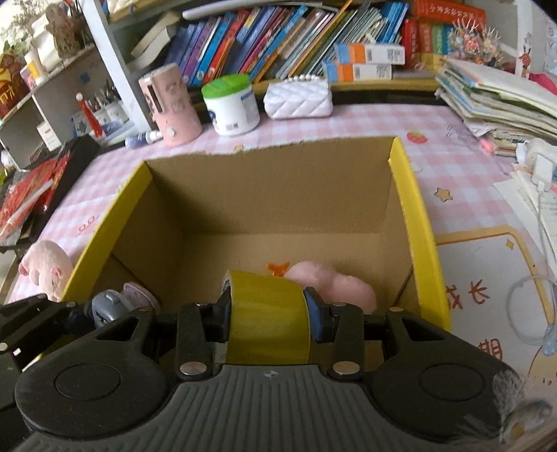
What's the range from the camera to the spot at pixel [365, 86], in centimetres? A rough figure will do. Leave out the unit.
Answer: 47
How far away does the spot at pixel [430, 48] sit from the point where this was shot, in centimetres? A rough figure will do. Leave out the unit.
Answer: 44
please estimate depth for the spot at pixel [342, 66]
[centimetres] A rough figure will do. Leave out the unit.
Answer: 45
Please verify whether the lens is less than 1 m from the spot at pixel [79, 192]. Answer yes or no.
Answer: yes
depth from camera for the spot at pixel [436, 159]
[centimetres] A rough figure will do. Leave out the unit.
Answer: 33
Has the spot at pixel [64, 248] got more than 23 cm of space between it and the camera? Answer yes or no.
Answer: yes
